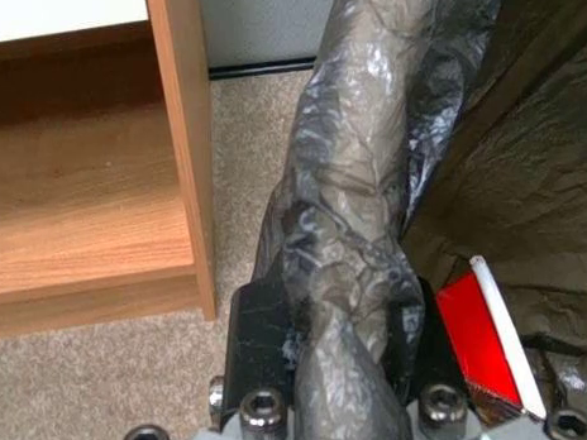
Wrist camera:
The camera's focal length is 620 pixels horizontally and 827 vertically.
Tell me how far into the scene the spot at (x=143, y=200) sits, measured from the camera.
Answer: 633 mm
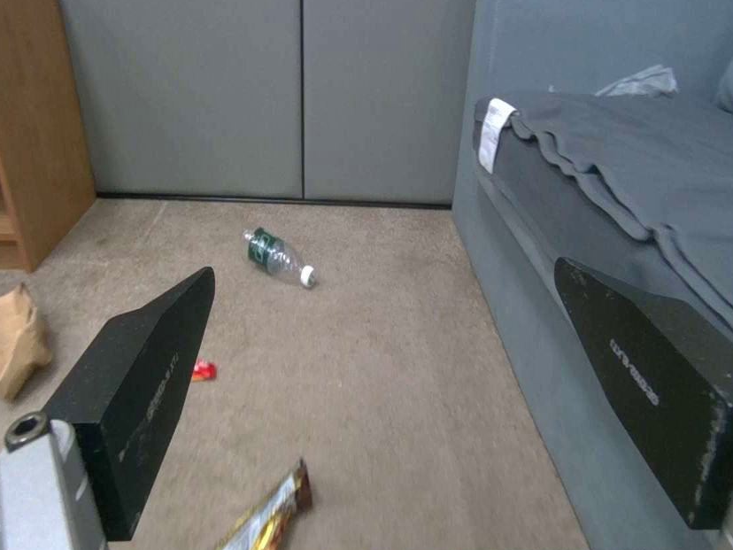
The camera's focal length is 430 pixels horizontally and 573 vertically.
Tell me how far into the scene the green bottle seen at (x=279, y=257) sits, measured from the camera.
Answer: 890 mm
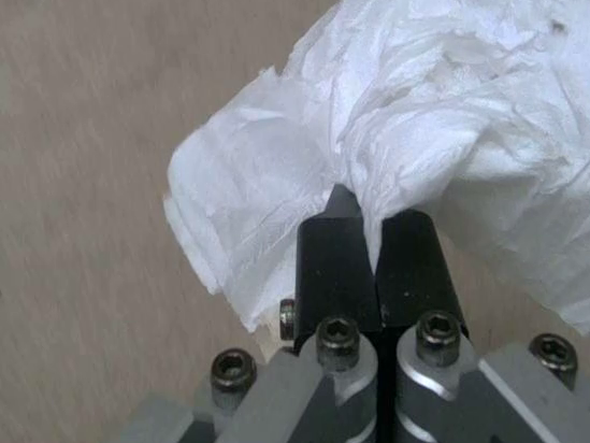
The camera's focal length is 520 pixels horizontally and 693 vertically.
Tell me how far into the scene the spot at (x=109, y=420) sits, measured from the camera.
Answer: 239 mm
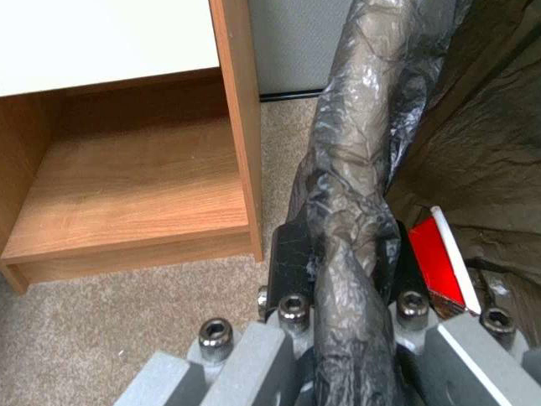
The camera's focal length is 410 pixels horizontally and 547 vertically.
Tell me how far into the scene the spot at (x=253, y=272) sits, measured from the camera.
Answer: 636 mm
